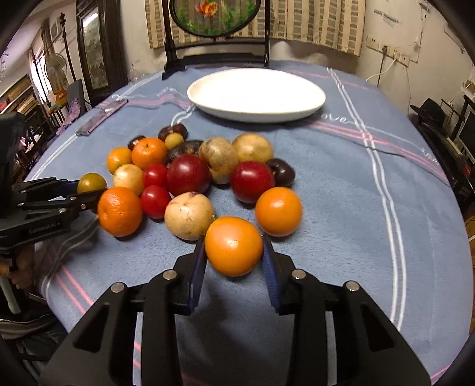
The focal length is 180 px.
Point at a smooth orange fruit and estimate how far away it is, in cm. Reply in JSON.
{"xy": [233, 241], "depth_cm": 9.8}
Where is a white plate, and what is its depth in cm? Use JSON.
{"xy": [258, 95], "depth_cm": 31.9}
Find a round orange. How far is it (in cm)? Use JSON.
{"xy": [119, 207], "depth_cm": 12.8}
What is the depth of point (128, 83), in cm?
119.5
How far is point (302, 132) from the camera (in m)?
0.234
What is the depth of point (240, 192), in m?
0.149
